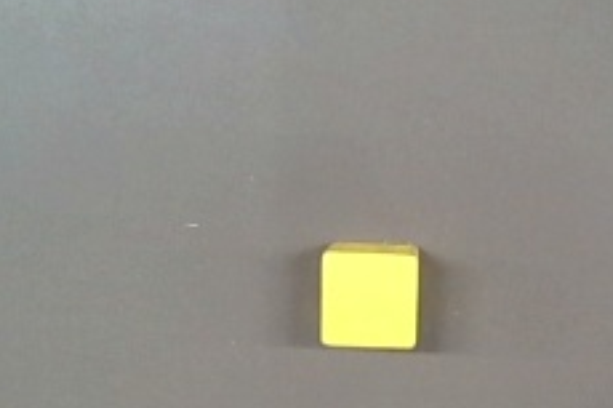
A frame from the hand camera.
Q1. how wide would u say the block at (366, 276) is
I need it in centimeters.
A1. ~4.8 centimeters

